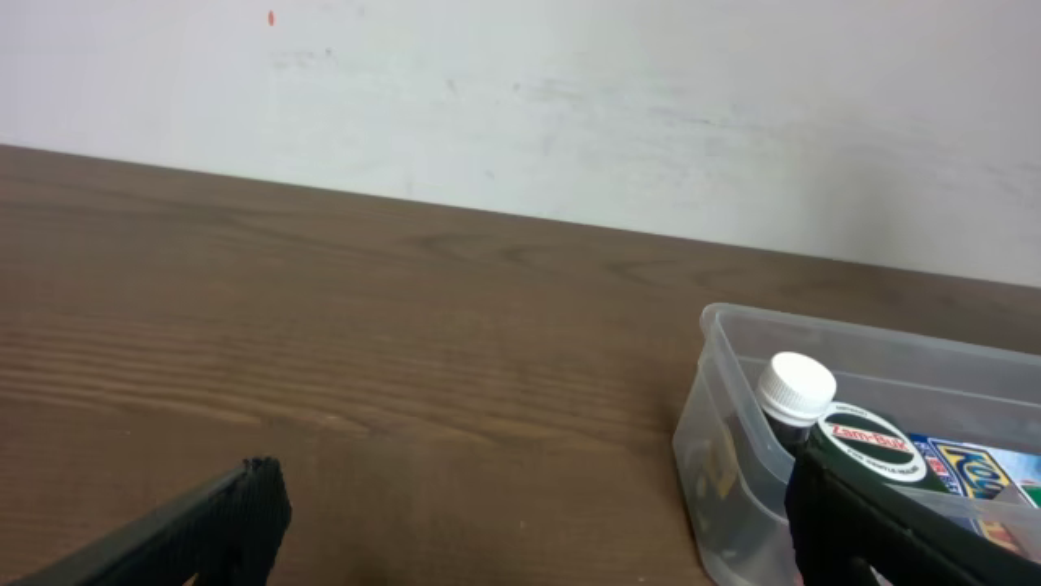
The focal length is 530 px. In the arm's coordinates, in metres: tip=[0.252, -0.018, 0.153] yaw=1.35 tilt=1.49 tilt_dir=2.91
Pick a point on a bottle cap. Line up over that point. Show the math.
Bottle cap: at (797, 381)
Spot straight below the gripper: below the picture
Gap right in the picture ≈ 0.133 m
Gap up in the picture ≈ 0.116 m
Picture right, in the arm's axes = (cos(yaw), sin(yaw)) = (cos(1.35), sin(1.35)) = (0.219, 0.976)
Picture up, in the arm's axes = (-sin(yaw), cos(yaw)) = (-0.976, 0.219)
Move = gap right · picture right + gap up · picture up = 0.133 · (0.219, 0.976) + 0.116 · (-0.976, 0.219) = (-0.084, 0.155) m
Goal = tip + move = (0.252, -0.018) + (-0.084, 0.155) = (0.168, 0.137) m
Length of the move = √((-0.084)² + 0.155²) = 0.176 m
Lined up before moving (within 0.02 m)? 0.176 ≥ 0.02, so no
